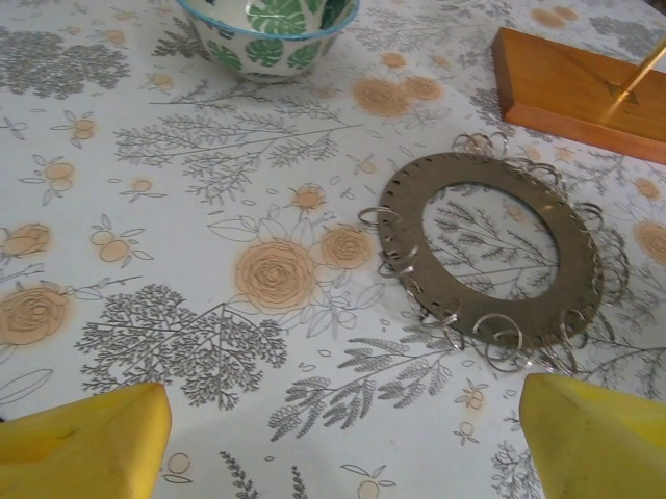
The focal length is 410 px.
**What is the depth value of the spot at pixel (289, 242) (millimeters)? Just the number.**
216

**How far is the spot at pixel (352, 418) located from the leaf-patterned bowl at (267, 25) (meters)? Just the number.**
0.283

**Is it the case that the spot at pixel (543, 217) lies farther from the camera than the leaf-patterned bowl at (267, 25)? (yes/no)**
no

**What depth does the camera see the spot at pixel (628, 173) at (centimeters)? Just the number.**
31.1

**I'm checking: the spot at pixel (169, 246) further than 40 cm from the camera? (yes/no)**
no

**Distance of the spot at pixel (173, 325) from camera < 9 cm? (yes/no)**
no

